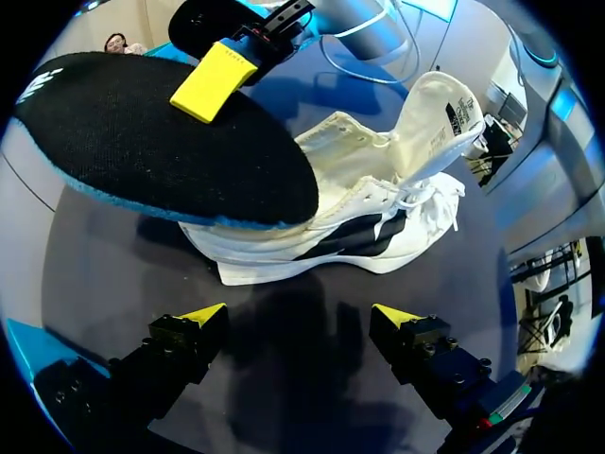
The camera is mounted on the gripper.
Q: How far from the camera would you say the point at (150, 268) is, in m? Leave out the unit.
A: 0.180
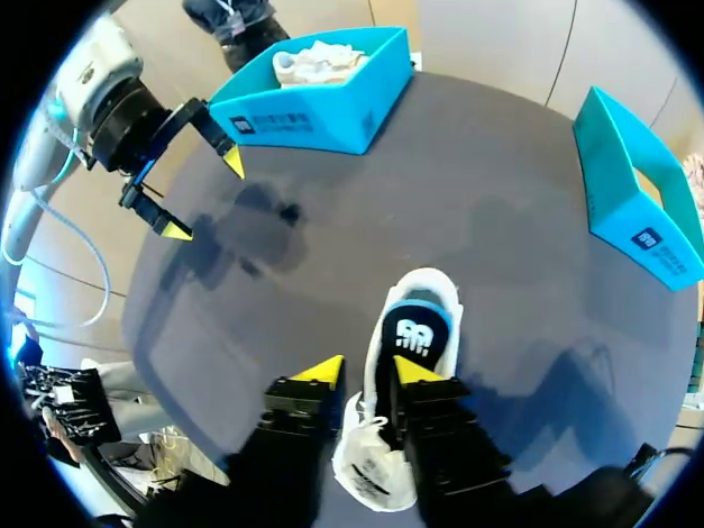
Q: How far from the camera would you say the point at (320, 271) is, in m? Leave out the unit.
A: 0.325
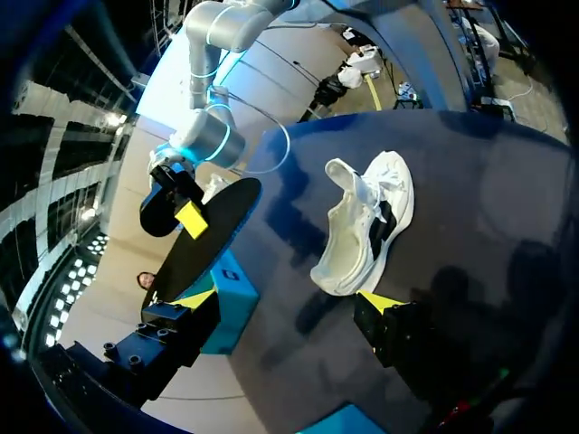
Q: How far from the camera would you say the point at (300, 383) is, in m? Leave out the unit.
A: 0.326
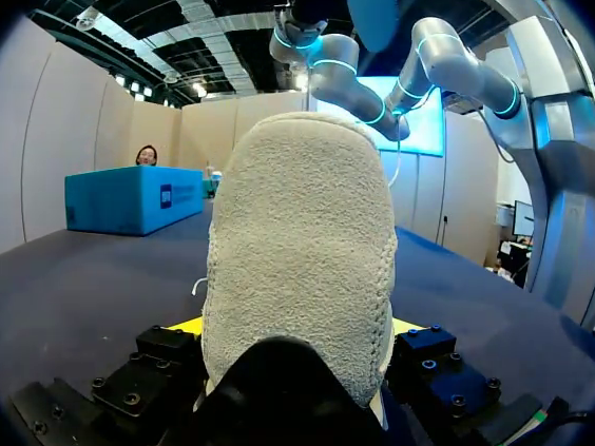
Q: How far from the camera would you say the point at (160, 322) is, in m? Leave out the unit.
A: 0.141
